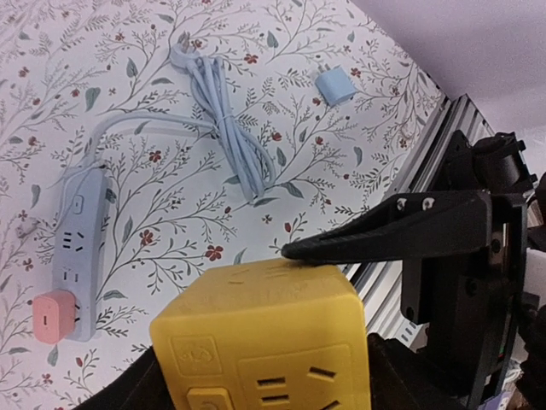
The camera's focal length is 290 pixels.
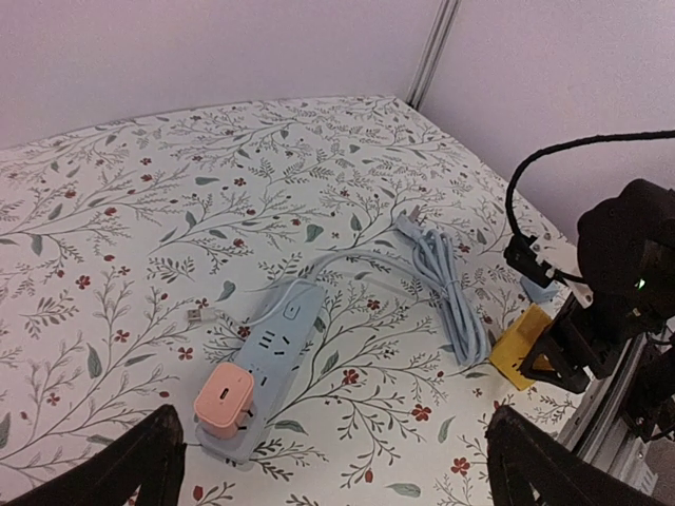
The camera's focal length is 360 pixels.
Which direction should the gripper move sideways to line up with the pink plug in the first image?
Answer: left
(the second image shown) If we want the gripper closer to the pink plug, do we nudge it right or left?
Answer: left
